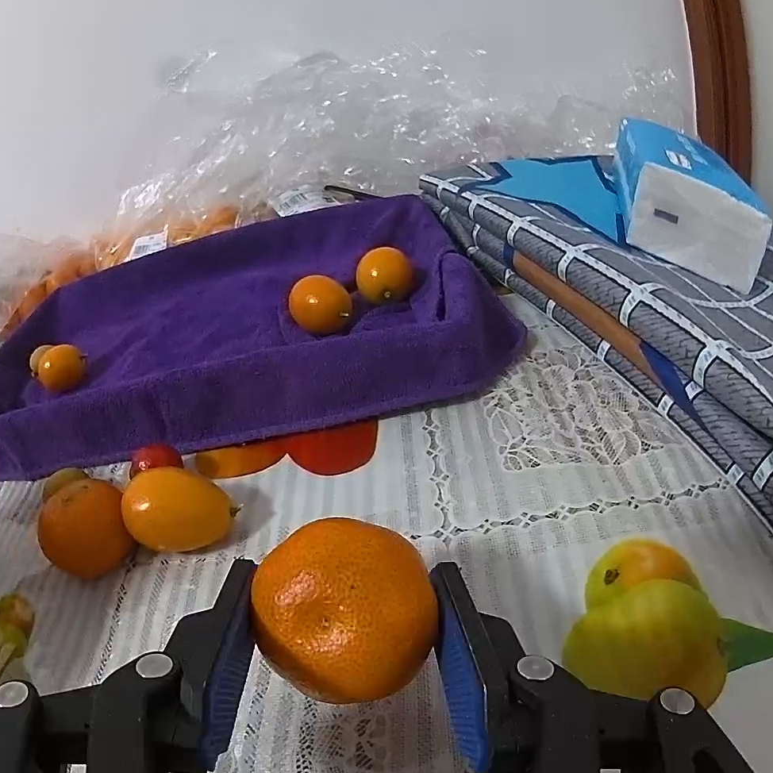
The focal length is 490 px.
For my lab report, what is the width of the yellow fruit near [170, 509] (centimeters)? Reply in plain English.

The yellow fruit near [170, 509] measures 3.0 cm across.

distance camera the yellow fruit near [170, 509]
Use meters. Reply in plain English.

The yellow fruit near [170, 509] is at a depth of 0.163 m.

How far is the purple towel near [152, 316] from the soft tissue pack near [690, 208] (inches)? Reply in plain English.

The distance of the purple towel near [152, 316] from the soft tissue pack near [690, 208] is about 14.4 in.

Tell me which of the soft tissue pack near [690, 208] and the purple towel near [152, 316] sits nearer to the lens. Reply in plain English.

Of the purple towel near [152, 316] and the soft tissue pack near [690, 208], the one nearer the lens is the soft tissue pack.

